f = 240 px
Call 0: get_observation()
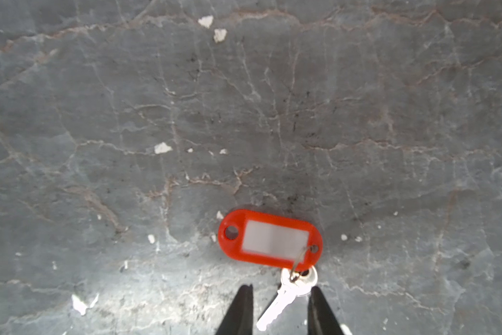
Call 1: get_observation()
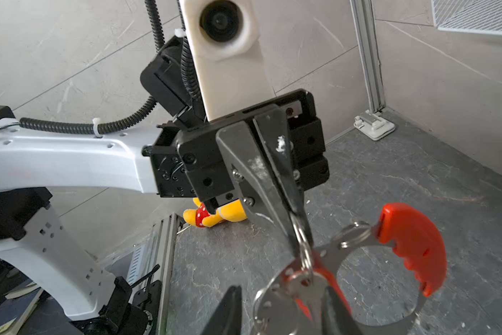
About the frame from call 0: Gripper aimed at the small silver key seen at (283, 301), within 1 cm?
No.
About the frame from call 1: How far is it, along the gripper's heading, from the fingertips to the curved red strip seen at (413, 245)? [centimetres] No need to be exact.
Around 4 cm forward.
